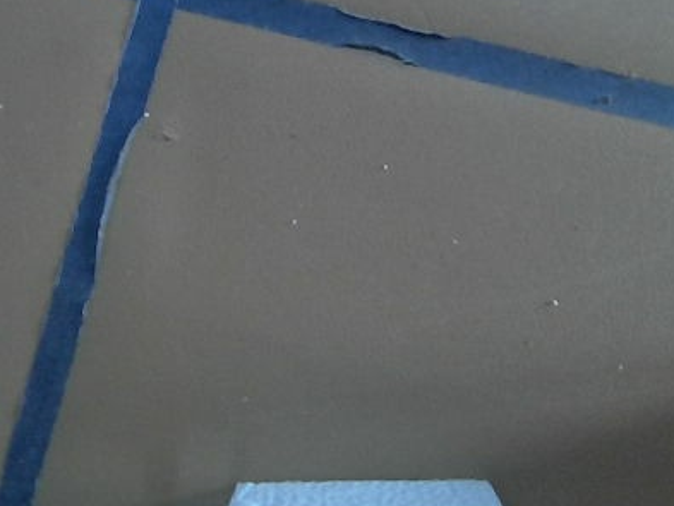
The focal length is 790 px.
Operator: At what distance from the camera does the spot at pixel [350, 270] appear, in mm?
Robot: 195
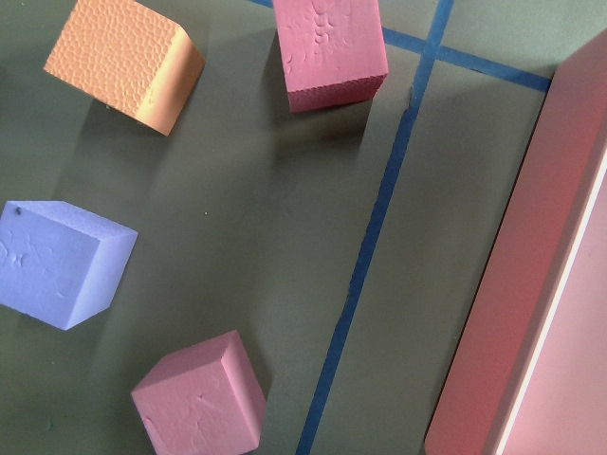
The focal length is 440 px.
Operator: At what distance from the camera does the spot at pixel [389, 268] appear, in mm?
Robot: 316
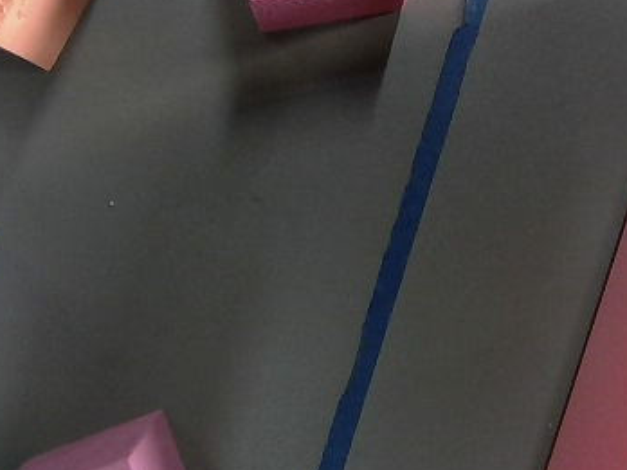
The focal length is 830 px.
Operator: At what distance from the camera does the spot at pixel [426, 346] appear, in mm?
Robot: 347
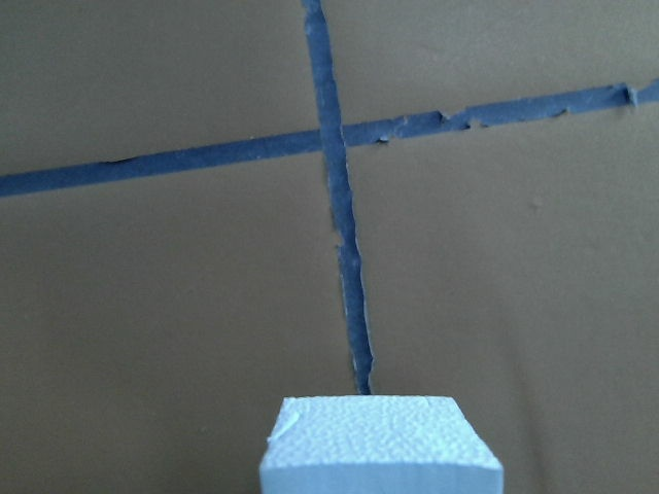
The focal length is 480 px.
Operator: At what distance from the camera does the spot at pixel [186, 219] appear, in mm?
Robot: 208
